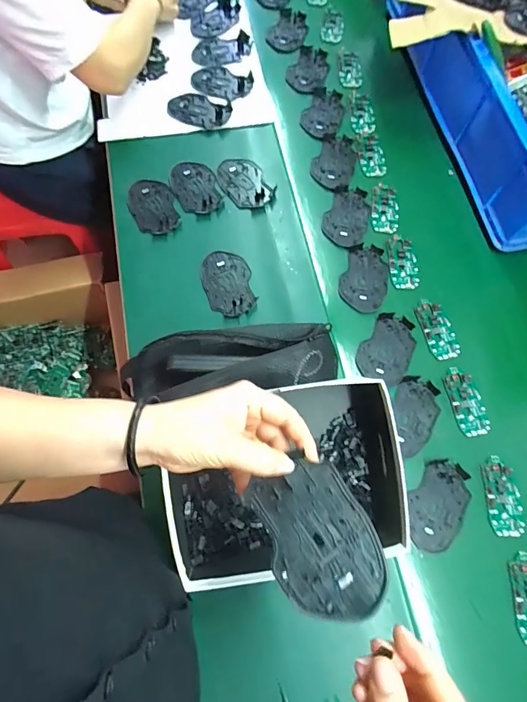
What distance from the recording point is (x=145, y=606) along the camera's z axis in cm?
28.3

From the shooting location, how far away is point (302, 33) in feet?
2.648

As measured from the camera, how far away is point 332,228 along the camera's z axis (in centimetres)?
66.3

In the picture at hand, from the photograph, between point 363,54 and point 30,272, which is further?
point 30,272

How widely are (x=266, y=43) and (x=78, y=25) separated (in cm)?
37.2

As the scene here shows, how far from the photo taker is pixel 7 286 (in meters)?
0.986

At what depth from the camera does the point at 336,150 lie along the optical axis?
28.22 inches

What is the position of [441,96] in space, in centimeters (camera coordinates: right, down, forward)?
(29.3, -42.1, 66.4)

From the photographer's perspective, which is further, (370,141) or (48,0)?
(370,141)

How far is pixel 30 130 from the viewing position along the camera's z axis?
767 millimetres

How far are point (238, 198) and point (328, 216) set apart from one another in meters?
0.155

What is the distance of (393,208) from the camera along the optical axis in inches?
26.69

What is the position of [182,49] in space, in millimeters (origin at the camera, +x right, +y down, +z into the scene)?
(-156, -582, 776)

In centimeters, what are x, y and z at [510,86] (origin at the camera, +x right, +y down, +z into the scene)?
(35.7, -38.3, 58.2)

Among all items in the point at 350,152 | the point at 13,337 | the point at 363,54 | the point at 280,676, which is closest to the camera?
the point at 280,676

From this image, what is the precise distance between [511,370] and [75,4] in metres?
0.918

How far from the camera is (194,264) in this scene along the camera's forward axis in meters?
0.628

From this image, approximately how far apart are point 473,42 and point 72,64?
60.6cm

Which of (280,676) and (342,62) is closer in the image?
(280,676)

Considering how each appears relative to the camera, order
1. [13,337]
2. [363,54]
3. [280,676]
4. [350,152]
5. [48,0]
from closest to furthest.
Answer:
[280,676], [48,0], [350,152], [363,54], [13,337]

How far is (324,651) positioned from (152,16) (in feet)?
3.320

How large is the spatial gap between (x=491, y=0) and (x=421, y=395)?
2.051 feet

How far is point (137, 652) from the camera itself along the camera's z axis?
0.806 ft
